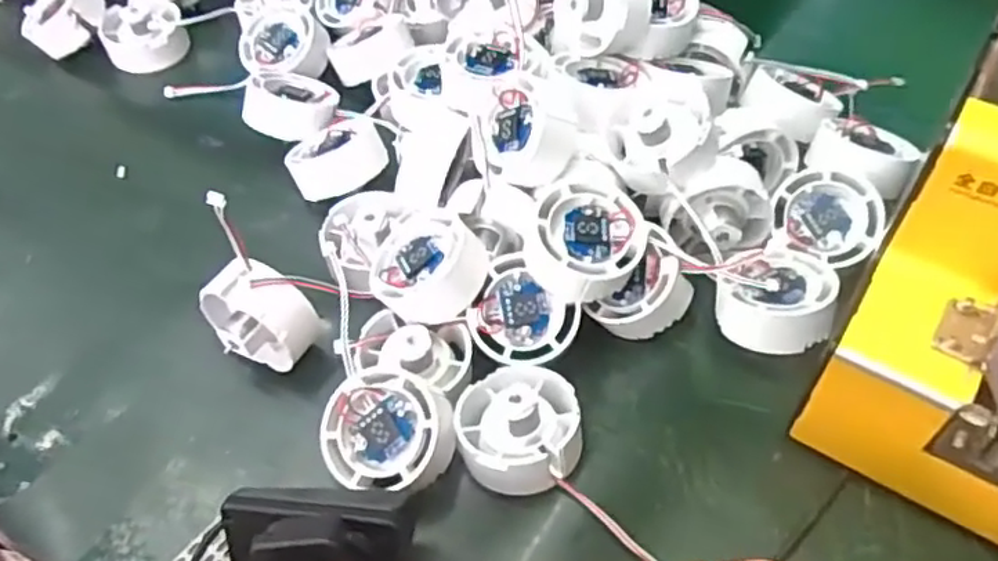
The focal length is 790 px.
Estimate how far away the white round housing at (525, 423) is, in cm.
34.9
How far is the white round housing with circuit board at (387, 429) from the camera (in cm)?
34.6
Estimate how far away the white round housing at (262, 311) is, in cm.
37.7
